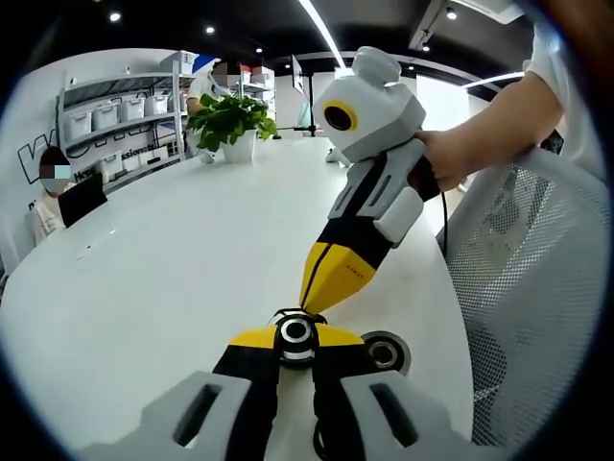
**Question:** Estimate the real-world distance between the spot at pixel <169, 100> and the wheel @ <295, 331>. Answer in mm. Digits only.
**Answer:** 2732

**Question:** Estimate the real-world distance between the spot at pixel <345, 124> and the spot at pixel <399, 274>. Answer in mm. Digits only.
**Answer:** 153

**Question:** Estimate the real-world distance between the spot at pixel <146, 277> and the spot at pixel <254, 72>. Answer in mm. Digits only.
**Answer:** 5156

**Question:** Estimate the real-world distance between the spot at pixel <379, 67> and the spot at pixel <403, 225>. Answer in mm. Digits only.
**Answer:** 112

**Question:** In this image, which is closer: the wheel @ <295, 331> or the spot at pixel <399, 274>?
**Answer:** wheel @ <295, 331>

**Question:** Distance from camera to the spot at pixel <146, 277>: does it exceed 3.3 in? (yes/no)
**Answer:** yes

